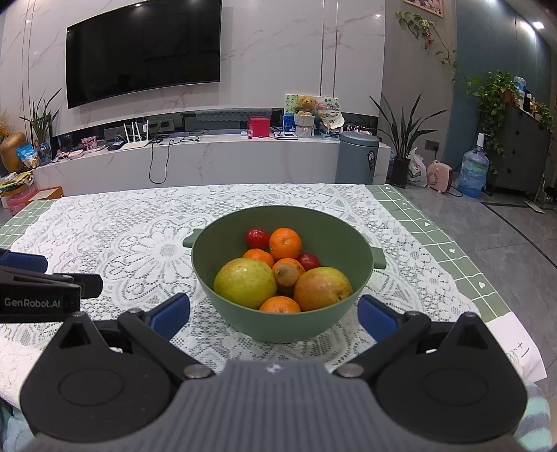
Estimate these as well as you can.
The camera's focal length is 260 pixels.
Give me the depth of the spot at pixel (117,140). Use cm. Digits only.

160.3

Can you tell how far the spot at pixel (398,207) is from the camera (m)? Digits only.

0.563

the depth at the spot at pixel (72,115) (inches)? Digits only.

56.4

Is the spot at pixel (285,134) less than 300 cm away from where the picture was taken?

yep

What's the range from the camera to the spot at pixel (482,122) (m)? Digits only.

1.722

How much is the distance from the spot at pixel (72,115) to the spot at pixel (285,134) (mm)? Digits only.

1705

